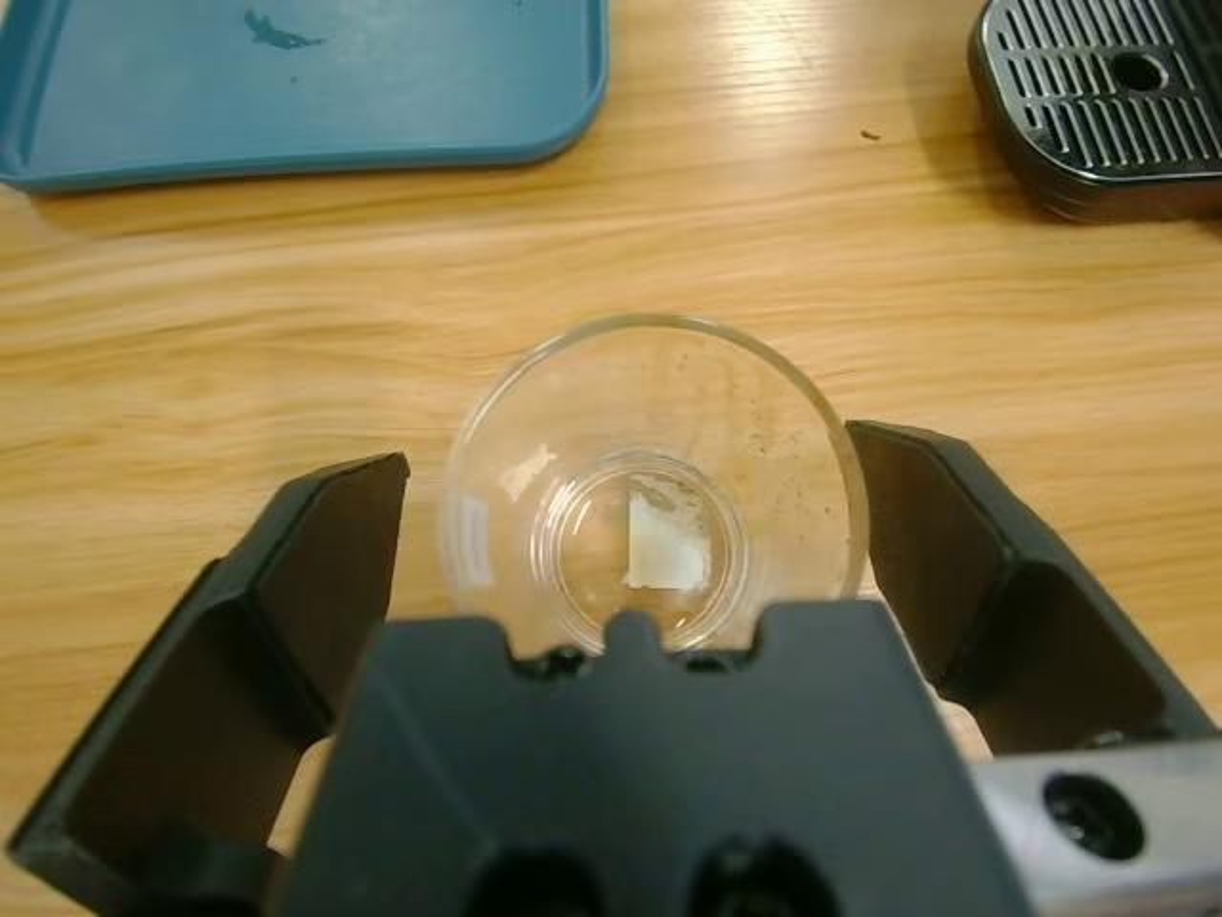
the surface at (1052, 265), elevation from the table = 0.0 cm
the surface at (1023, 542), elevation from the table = 10.4 cm
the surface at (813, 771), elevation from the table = 13.0 cm
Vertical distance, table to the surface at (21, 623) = 0.0 cm
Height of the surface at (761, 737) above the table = 12.8 cm
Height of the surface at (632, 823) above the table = 13.2 cm
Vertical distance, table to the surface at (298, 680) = 9.4 cm
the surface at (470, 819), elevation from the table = 13.2 cm
